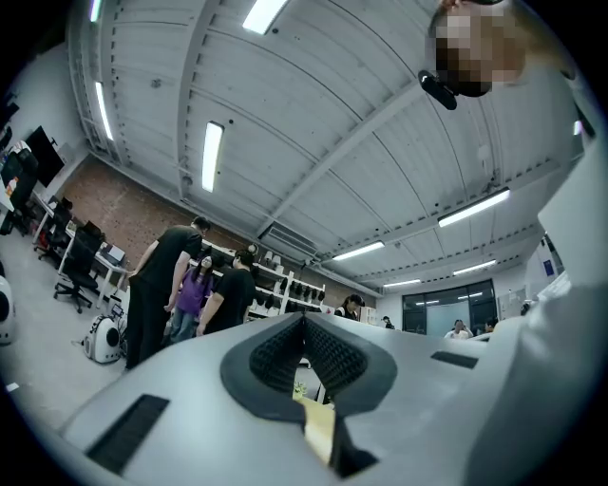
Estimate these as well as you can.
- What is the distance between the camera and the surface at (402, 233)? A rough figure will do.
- roughly 95in
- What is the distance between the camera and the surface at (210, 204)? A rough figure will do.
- roughly 120in
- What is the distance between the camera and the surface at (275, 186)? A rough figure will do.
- roughly 91in
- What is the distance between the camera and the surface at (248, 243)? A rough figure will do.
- roughly 136in
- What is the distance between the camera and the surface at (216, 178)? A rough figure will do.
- roughly 92in
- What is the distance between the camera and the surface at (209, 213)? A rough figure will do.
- roughly 119in
